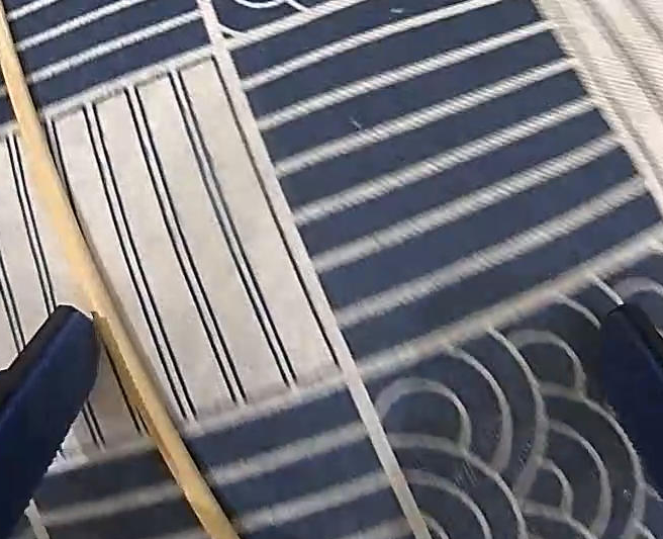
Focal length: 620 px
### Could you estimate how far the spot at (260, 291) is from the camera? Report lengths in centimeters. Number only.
12.1

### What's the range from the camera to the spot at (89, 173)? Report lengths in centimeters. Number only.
12.6

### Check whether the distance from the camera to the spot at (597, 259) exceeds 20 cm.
nope

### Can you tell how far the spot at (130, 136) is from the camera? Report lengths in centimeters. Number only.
12.7

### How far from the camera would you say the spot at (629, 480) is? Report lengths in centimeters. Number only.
11.3

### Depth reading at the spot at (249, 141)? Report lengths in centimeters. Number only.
12.6

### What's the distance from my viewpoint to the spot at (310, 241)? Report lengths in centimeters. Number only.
12.3

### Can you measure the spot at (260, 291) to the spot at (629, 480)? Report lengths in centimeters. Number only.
8.5

